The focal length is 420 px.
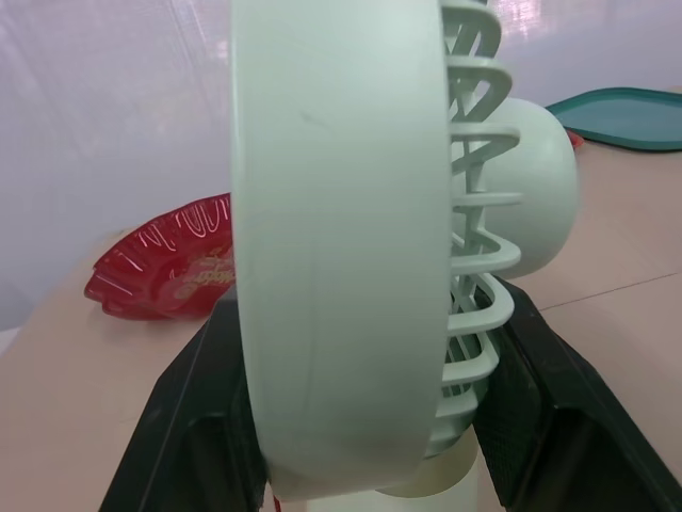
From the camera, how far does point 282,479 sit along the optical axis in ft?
0.212

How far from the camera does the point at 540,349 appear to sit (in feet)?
0.209

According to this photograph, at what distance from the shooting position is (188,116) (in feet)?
2.291

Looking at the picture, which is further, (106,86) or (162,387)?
(106,86)

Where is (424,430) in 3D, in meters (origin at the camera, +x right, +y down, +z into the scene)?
(0.012, 0.026, 0.060)

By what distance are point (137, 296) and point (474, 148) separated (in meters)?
0.430

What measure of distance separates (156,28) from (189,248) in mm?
375

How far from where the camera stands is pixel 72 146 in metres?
0.702

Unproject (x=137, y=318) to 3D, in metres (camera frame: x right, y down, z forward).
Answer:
(-0.184, 0.058, 0.372)

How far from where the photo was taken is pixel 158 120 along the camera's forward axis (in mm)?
696

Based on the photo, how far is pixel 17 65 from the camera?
63.8 cm

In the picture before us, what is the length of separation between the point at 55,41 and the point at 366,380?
0.795m

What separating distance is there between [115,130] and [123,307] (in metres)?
0.454

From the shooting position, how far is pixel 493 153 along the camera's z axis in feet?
0.222

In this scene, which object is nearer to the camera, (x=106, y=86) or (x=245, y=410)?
(x=245, y=410)

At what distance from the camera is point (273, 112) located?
59 millimetres

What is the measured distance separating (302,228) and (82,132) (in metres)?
0.793

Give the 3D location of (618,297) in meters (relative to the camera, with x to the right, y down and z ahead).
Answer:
(0.200, 0.031, 0.301)

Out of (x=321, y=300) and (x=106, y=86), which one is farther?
(x=106, y=86)

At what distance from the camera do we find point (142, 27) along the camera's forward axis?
2.074 ft

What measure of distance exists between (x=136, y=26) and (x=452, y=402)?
75.2 centimetres
